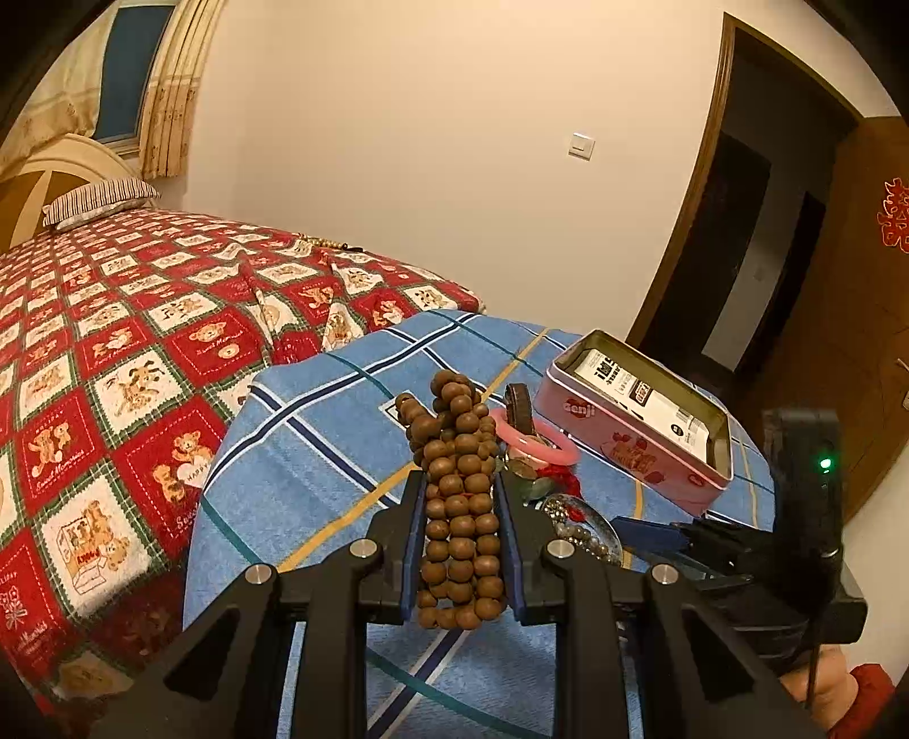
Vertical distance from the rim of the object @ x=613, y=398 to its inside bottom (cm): 3.7
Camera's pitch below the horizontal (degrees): 31
